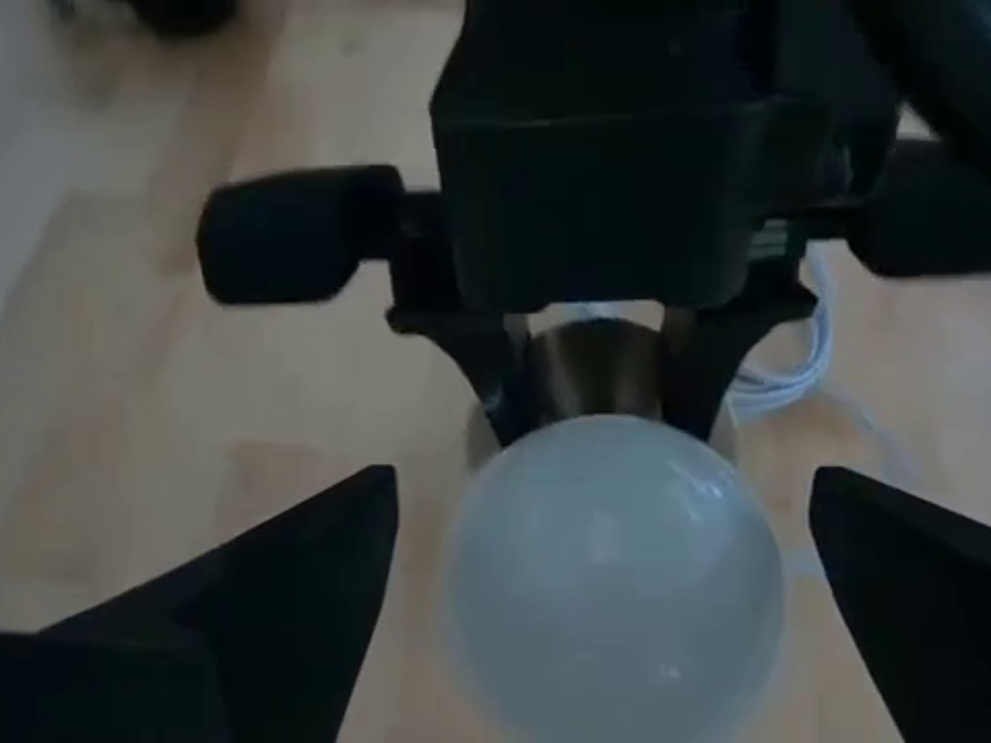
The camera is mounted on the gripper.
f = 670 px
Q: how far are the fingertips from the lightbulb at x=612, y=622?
2 cm
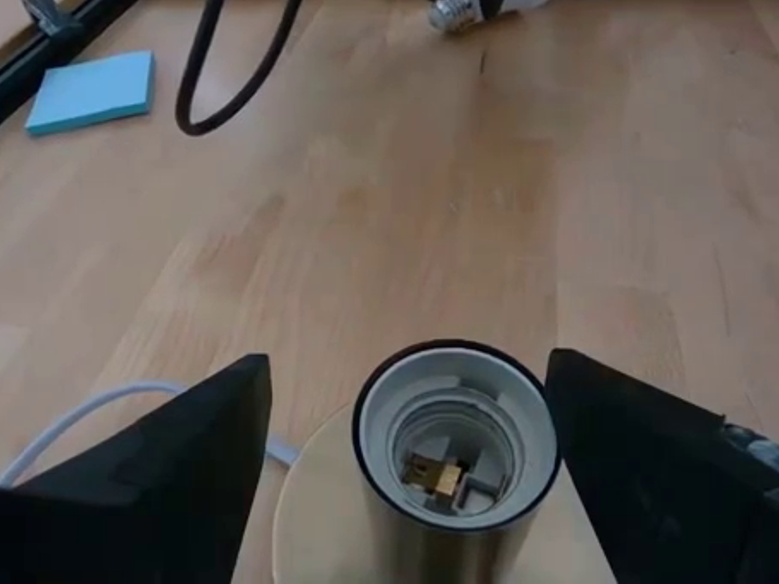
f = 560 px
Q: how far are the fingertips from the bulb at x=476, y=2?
31 cm
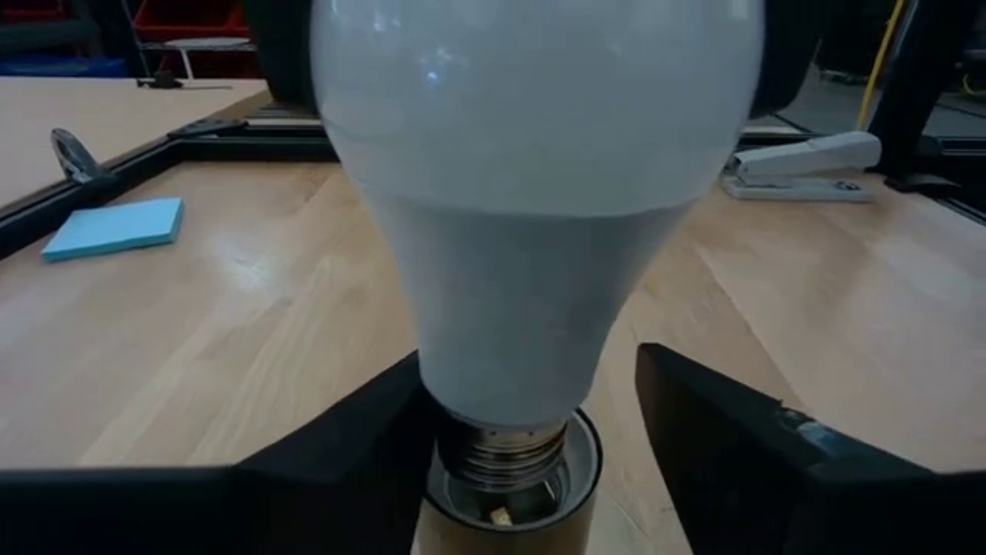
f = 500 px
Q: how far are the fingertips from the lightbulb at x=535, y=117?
7 cm
